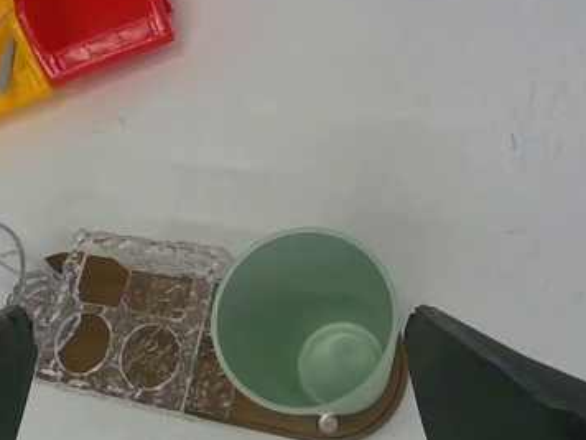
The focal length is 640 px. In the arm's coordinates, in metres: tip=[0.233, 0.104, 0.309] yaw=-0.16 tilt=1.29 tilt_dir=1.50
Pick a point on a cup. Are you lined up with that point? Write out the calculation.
Cup: pixel (305, 322)
Going straight down, the gripper lands at: (327, 406)
Error right in the picture ≈ -0.024 m
Error up in the picture ≈ 0.064 m
Picture right, in the arm's axes = (cos(yaw), sin(yaw)) = (cos(-0.16), sin(-0.16)) = (0.987, -0.159)
Picture up, in the arm's axes = (-sin(yaw), cos(yaw)) = (0.159, 0.987)
Move = error right * picture right + error up * picture up = -0.024 * (0.987, -0.159) + 0.064 * (0.159, 0.987) = (-0.014, 0.067) m
New position = tip + move = (0.233, 0.104) + (-0.014, 0.067) = (0.219, 0.171) m
Length of the move = sqrt((-0.014)^2 + 0.067^2) = 0.068 m
Lined up (within 0.02 m)? 0.068 >= 0.02, so no
